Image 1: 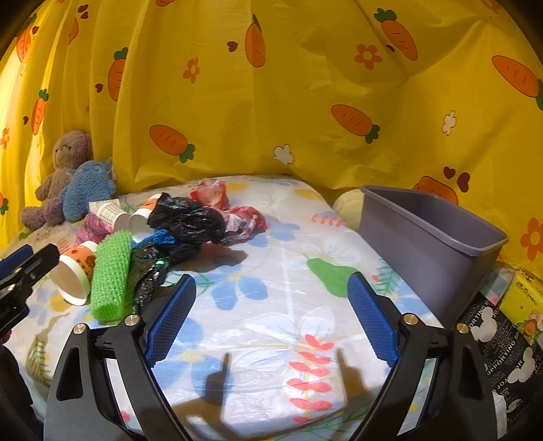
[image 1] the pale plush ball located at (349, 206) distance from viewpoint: 0.49 m.
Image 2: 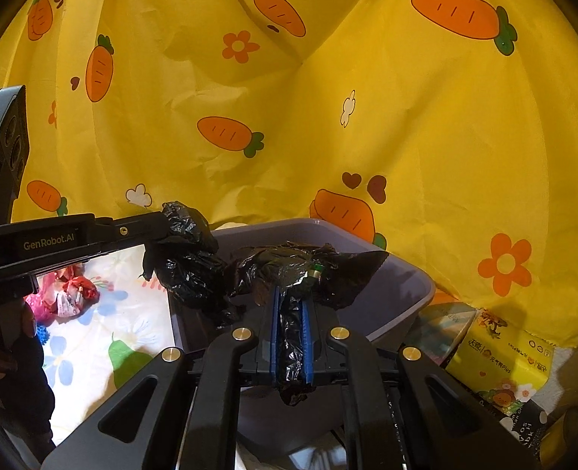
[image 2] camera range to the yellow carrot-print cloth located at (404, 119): 0.28 m.
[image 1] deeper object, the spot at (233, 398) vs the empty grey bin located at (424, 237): The empty grey bin located at (424, 237).
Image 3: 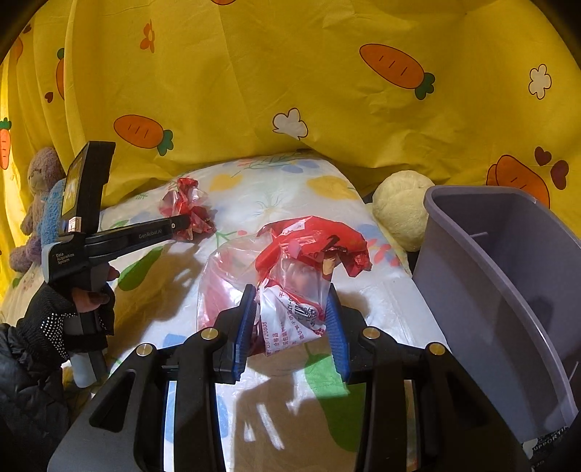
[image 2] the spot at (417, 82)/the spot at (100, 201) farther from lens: The spot at (100, 201).
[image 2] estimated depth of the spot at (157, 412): 0.04 m.
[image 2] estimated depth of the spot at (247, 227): 0.32 m.
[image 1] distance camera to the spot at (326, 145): 0.58 m.
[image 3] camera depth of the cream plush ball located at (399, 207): 0.32 m.
